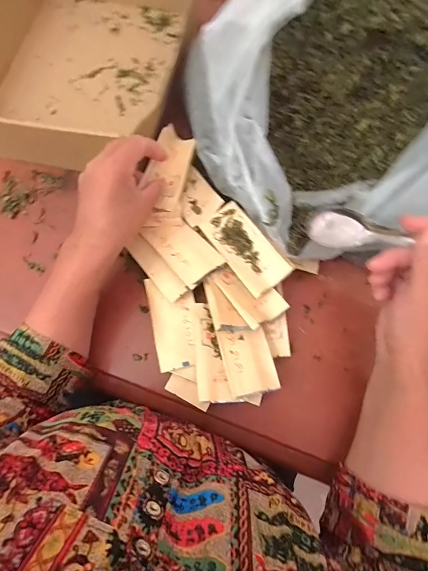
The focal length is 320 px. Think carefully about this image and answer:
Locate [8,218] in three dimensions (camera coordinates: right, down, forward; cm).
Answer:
(-27.1, -8.8, 42.9)

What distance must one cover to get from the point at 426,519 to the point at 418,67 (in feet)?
1.520

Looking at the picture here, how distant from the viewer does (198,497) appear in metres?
0.248

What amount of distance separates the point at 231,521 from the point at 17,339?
255mm

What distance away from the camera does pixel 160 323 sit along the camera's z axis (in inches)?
14.44

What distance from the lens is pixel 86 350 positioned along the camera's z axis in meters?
0.366

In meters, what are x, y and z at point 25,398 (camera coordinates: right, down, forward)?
(-0.184, 0.111, 0.318)

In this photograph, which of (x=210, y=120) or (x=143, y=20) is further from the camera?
(x=143, y=20)

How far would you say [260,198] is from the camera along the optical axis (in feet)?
1.158

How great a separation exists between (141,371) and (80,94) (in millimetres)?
409

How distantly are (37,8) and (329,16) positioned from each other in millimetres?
449

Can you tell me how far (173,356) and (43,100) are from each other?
0.422 metres

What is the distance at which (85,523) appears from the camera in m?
0.190

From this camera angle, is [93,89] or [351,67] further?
[93,89]

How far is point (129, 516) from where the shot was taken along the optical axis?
20.5cm

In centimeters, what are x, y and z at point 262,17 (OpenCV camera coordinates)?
(4.9, -26.9, 32.6)

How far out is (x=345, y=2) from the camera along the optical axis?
0.360 m

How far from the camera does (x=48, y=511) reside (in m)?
0.186

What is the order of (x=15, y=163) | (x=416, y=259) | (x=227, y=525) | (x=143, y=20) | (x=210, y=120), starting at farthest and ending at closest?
1. (x=143, y=20)
2. (x=15, y=163)
3. (x=210, y=120)
4. (x=416, y=259)
5. (x=227, y=525)

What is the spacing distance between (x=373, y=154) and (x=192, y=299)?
281 mm

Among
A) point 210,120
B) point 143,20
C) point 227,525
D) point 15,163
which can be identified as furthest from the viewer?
point 143,20

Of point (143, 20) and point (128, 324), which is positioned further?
point (143, 20)

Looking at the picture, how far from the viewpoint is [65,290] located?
1.057 feet
